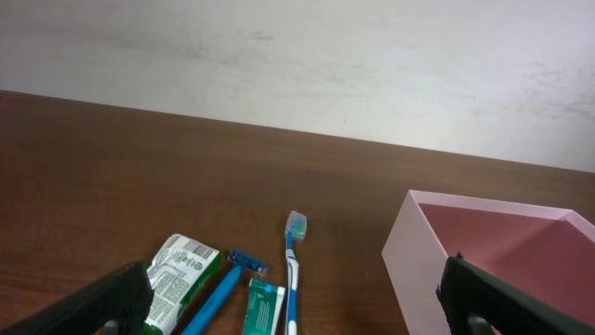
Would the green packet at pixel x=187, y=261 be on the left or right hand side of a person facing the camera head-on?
Right
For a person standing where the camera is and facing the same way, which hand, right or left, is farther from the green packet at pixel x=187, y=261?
Right
